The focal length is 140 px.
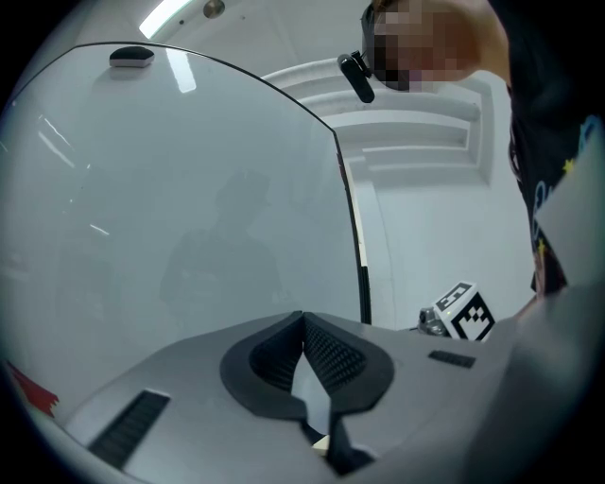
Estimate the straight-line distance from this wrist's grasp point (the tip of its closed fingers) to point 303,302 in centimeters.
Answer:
13.4

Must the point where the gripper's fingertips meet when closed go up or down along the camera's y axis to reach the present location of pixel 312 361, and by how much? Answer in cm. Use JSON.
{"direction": "down", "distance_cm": 3.6}

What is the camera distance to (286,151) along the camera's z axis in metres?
0.30

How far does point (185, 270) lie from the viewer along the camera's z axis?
138 millimetres

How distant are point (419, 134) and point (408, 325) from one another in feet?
4.09

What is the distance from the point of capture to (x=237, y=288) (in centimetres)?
17.2

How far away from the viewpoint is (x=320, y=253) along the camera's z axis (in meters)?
0.29

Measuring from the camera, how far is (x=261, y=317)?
18.2 cm

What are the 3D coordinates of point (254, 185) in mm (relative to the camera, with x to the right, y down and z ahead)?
(-81, -94, 223)

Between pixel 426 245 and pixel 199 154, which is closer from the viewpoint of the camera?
pixel 199 154

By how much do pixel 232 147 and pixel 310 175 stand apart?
18.8 centimetres

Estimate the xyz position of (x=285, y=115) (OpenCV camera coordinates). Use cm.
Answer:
(-5.0, -36.7, 33.4)

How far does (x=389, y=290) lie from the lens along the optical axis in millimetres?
556

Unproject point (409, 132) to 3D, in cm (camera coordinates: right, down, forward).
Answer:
(76.1, -78.0, 72.5)

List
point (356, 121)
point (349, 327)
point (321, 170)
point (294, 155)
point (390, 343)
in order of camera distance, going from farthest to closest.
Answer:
point (356, 121), point (321, 170), point (294, 155), point (349, 327), point (390, 343)

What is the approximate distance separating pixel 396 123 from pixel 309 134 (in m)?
0.81

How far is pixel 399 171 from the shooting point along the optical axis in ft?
2.41

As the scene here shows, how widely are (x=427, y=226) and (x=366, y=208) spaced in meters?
0.36

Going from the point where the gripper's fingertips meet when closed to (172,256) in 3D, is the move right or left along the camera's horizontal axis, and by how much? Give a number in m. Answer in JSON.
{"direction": "left", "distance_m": 0.159}

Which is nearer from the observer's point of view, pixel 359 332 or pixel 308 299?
pixel 359 332

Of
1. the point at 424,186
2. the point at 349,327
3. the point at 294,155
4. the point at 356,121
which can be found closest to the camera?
the point at 349,327

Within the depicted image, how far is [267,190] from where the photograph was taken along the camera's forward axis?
0.779ft

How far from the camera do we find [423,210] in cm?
64.2

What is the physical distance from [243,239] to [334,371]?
18.2 centimetres

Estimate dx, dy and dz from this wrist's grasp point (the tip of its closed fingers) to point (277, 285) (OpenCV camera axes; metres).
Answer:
(-0.047, 0.013, 0.101)

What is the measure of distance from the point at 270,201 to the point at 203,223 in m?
0.11

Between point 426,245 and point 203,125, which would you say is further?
point 426,245
